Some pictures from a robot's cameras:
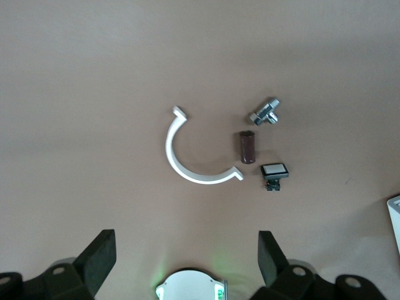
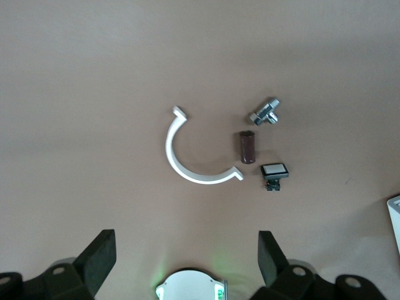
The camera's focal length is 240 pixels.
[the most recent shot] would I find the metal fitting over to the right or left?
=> right
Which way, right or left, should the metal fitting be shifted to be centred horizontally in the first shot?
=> left
